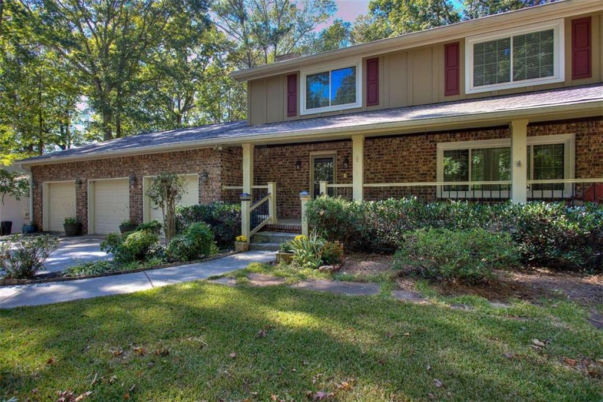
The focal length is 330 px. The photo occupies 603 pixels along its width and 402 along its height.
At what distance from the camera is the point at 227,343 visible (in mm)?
2975

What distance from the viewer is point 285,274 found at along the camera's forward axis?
215 inches

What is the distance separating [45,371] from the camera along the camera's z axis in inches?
101

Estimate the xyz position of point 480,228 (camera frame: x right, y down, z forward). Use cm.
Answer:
(298, 46, 543)

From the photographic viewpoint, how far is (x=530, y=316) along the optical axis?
3.54 m

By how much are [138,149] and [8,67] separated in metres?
11.9

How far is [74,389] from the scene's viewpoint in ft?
7.67

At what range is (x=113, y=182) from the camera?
11820 millimetres

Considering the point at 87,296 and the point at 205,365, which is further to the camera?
the point at 87,296

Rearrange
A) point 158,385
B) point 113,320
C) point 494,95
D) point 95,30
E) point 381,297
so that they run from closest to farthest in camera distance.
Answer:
point 158,385
point 113,320
point 381,297
point 494,95
point 95,30

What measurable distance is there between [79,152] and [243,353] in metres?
12.7

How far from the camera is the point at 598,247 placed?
17.3ft

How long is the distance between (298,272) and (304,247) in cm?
77

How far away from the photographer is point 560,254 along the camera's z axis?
17.9ft

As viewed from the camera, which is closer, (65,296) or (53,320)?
(53,320)

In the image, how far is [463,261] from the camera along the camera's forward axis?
4520 mm

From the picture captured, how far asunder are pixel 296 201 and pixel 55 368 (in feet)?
27.9

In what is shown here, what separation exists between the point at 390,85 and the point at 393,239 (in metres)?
4.88

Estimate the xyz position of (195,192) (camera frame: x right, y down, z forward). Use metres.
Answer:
(-3.29, -0.26, 10.17)

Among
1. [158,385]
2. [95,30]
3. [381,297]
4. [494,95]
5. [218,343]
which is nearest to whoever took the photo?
[158,385]

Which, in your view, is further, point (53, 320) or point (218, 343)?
point (53, 320)

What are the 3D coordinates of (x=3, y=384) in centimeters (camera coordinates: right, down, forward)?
(-220, 136, 242)

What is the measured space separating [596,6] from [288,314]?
9.34 m
